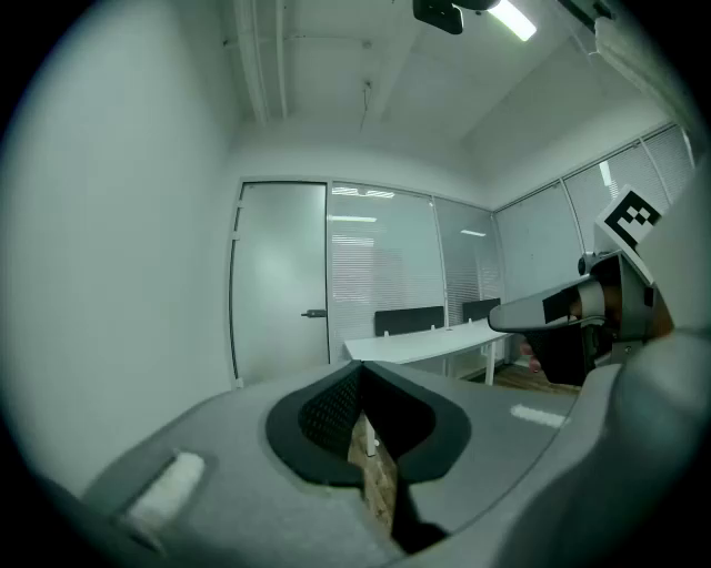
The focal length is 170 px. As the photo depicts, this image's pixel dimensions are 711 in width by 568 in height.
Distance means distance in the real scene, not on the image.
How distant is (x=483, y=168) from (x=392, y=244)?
2414 millimetres

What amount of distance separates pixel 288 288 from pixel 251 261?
425 mm

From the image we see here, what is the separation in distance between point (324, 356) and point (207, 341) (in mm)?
1080

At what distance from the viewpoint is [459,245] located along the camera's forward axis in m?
1.841

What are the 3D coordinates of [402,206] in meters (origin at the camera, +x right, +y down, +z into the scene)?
(0.502, -0.829, 1.742)

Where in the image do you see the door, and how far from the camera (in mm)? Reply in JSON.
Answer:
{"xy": [283, 284], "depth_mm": 1393}

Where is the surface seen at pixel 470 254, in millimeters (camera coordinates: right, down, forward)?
(1420, -335, 1867)

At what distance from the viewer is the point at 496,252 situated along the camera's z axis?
2008 mm

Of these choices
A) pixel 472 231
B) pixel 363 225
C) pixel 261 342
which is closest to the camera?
pixel 261 342

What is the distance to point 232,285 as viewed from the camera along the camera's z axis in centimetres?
128.5

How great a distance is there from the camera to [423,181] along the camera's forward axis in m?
1.852

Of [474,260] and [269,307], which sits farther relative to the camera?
[474,260]

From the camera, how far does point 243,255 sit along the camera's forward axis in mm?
1337

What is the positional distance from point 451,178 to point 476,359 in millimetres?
2479

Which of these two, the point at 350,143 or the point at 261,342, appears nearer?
the point at 261,342

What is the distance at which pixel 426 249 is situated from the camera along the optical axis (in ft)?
5.706

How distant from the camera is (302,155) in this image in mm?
1547

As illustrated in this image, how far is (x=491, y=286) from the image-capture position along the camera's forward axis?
6.220ft
